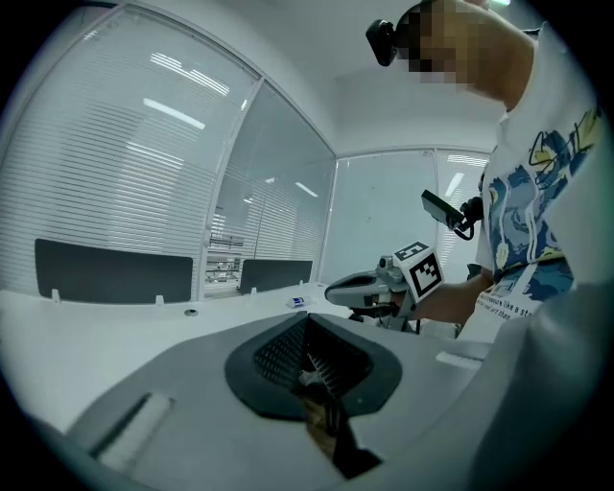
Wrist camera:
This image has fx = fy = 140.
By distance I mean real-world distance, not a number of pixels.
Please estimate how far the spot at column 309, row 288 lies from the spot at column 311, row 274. 23 cm
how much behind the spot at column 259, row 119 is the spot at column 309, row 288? 49 cm
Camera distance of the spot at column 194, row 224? 62 cm
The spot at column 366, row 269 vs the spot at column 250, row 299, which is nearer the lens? The spot at column 250, row 299
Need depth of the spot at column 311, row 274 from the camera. 152 cm
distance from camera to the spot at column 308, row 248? 145 cm
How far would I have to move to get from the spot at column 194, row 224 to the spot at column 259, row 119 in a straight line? 84 cm
